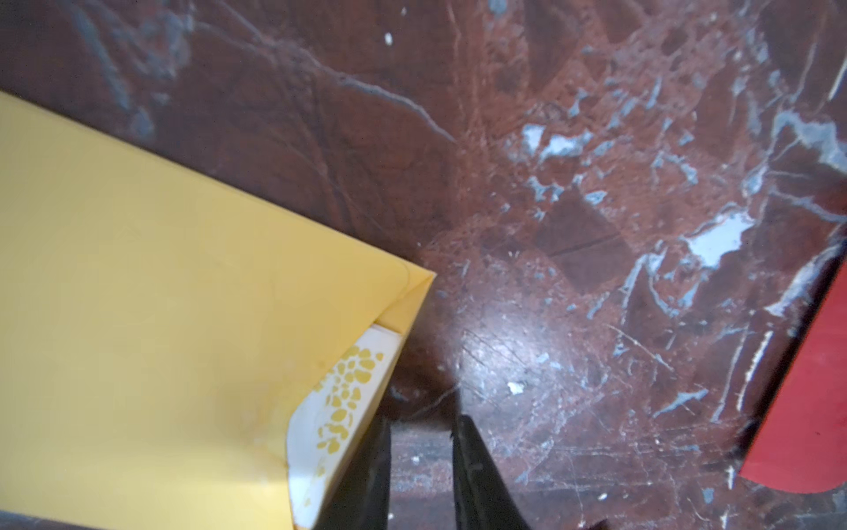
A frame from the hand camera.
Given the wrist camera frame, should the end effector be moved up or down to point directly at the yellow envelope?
up
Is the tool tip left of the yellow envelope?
no
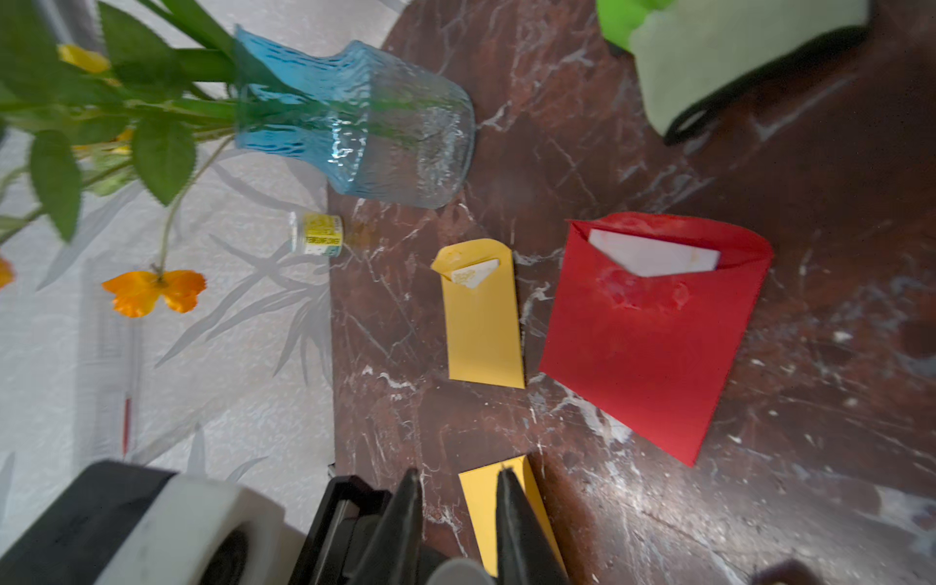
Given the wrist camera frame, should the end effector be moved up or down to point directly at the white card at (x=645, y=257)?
up
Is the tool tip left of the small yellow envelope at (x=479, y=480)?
yes
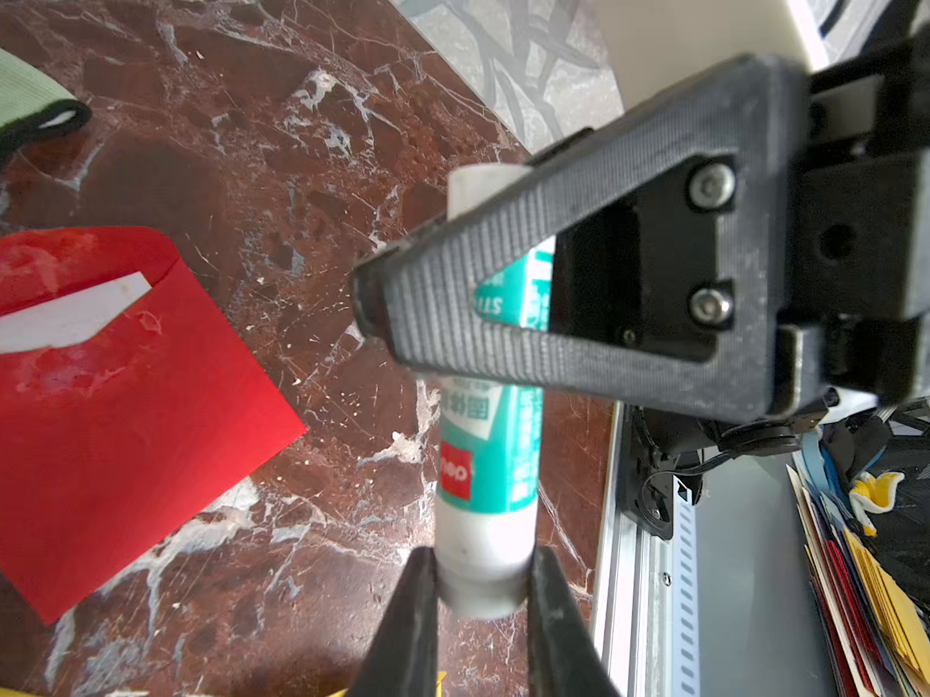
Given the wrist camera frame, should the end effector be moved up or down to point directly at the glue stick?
up
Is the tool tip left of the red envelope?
no
